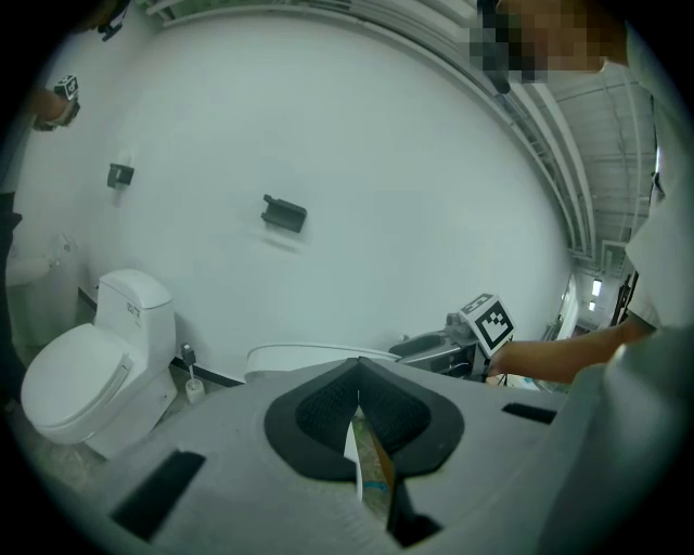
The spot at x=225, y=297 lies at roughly 26.2 in from the camera.
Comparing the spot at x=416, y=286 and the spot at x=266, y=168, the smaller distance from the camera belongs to the spot at x=266, y=168.
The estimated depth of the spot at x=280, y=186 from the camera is 24.2 in.
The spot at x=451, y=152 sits 28.5 in from the camera.
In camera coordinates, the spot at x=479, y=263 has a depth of 36.6 in.
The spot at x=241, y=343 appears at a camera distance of 28.7 in.
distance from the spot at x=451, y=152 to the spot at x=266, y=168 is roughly 38.9 in
